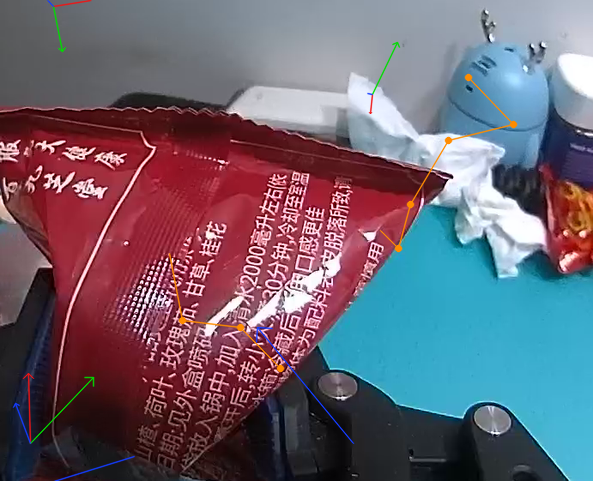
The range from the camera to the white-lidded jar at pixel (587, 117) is 13 inches.
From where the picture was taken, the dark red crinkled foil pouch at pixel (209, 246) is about 4 inches away.
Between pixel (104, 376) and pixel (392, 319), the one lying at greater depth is pixel (392, 319).
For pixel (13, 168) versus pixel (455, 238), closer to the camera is pixel (13, 168).
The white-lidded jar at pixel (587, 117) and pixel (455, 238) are 5 inches apart.
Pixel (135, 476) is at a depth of 4 inches.
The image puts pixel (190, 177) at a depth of 4 inches.
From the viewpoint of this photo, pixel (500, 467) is 3 inches away.
